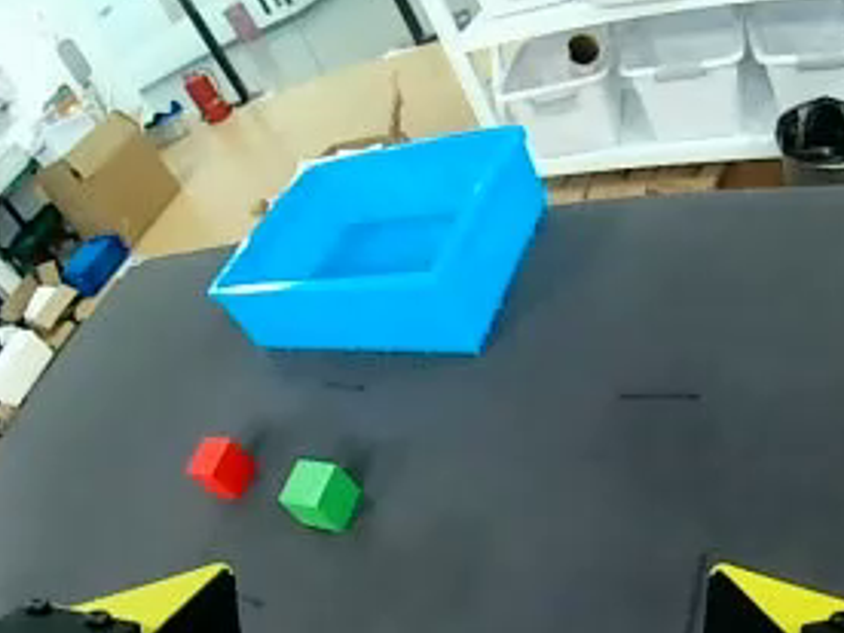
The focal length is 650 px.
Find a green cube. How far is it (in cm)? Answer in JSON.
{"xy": [316, 496], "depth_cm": 34.6}
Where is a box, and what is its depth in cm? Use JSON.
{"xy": [368, 319], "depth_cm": 42.5}
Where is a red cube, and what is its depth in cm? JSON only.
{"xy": [221, 466], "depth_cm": 40.1}
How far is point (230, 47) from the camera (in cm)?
365.5
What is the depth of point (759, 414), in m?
0.30
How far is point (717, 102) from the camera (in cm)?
138.0
